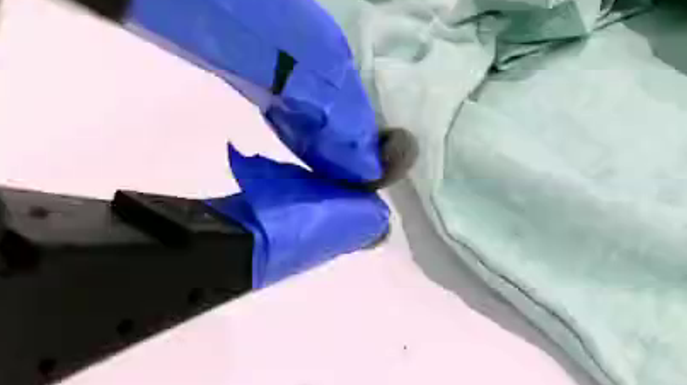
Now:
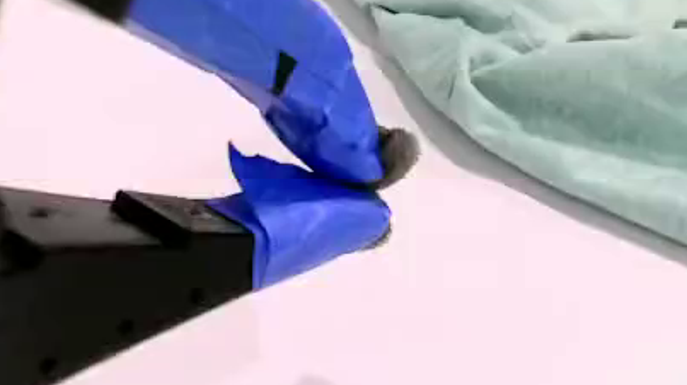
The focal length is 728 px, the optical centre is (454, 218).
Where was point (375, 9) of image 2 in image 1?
out of view
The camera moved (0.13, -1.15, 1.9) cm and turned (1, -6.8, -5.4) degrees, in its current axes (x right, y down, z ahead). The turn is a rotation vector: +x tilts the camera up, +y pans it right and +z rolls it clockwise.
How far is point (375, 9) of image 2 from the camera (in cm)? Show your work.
Same point in image 1: out of view, so can't triangulate
Depth by eye ≈ 24.1 cm
